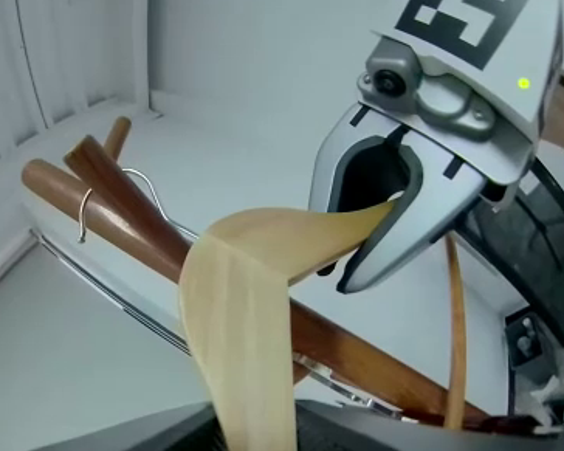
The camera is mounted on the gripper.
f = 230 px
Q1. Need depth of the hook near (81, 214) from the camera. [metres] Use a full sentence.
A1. From where the picture was taken, the hook near (81, 214) is about 0.142 m away.

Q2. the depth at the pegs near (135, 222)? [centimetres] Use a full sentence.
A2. In camera coordinates, the pegs near (135, 222) has a depth of 11.8 cm.

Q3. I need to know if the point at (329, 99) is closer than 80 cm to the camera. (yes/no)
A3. No.

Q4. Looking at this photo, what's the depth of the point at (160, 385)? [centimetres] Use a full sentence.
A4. The point at (160, 385) appears at a camera distance of 58.9 cm.

